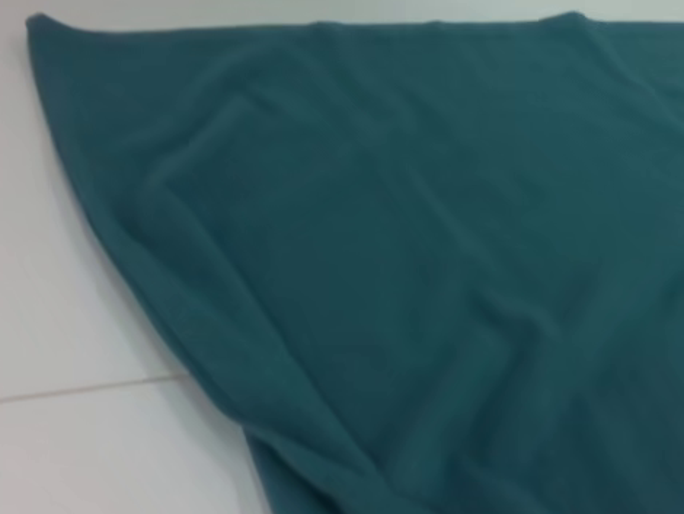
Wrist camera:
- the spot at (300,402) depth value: 31 cm.
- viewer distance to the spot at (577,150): 48 cm.
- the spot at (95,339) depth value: 33 cm.
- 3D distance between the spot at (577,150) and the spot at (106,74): 26 cm.
